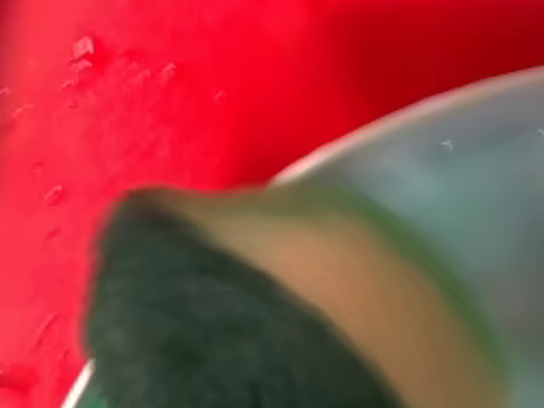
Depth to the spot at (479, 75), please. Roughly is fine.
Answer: 11cm
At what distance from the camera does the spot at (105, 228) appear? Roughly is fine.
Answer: 11cm
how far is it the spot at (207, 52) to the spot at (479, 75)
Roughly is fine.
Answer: 4cm
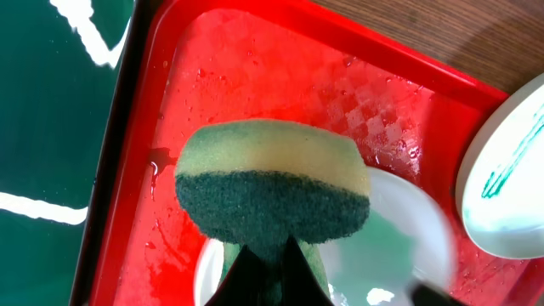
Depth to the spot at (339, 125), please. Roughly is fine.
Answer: 20cm
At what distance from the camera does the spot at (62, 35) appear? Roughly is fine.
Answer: 15cm
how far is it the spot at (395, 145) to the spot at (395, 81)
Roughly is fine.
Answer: 5cm
